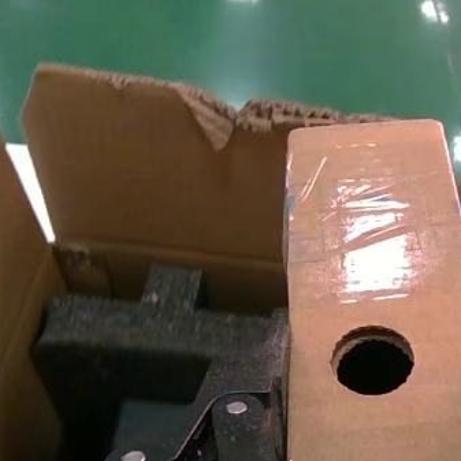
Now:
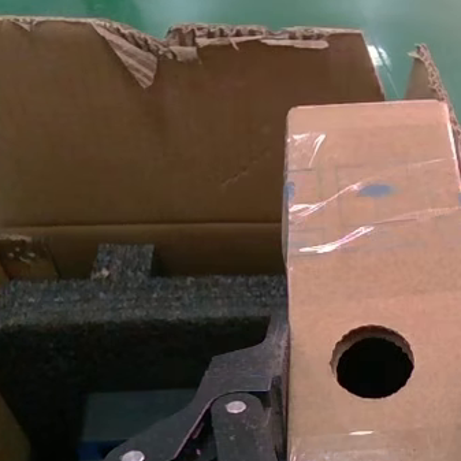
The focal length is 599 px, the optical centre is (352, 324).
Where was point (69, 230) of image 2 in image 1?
[125, 248]
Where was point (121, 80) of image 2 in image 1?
[196, 139]
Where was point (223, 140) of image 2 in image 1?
[281, 197]
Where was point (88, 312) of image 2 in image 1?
[135, 337]
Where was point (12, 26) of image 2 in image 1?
[105, 84]
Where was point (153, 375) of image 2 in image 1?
[184, 393]
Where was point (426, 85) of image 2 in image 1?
out of view
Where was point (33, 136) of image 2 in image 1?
[107, 171]
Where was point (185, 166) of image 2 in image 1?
[242, 212]
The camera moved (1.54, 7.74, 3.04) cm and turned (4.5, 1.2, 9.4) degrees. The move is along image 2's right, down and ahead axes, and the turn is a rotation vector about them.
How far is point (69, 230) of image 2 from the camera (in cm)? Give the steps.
Match in image 1: (125, 248)
Lens distortion: small
Corrected for the turn = (125, 248) rotated by (-4.5, -1.2, -9.4) degrees = (106, 334)
Shift in y = 334 - 230 = 104 px
Pixels from centre = 334 - 324 = 10 px
Depth = (focal length · move down - pixels from centre · move ahead) / shift = (599 · 7.74 - 10 · 3.04) / 104 = (4636.26 - 30.4) / 104 = 4605.86 / 104 = 44.3 cm
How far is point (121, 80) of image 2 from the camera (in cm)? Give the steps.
Match in image 1: (196, 139)
Lens distortion: small
Corrected for the turn = (196, 139) rotated by (-4.5, -1.2, -9.4) degrees = (162, 217)
Shift in y = 217 - 80 = 137 px
Pixels from centre = 217 - 324 = -107 px
Depth = (focal length · move down - pixels from centre · move ahead) / shift = (599 · 7.74 - (-107) · 3.04) / 137 = (4636.26 - (-325.28)) / 137 = 4961.54 / 137 = 36.2 cm
